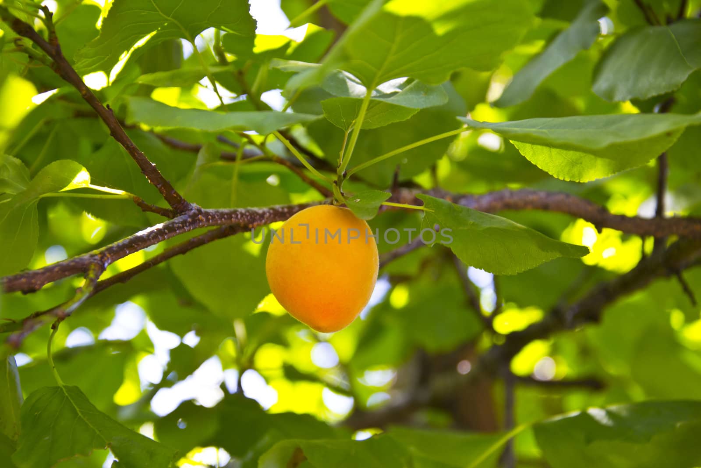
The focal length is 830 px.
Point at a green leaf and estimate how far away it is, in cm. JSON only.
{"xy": [208, 117], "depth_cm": 28.0}
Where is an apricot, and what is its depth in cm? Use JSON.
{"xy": [323, 266], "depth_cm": 31.0}
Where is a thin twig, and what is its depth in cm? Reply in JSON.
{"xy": [662, 177], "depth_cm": 46.8}
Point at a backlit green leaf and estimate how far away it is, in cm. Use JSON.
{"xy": [491, 238], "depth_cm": 32.8}
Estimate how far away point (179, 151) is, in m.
0.456
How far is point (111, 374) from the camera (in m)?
0.566
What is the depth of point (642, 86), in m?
0.384
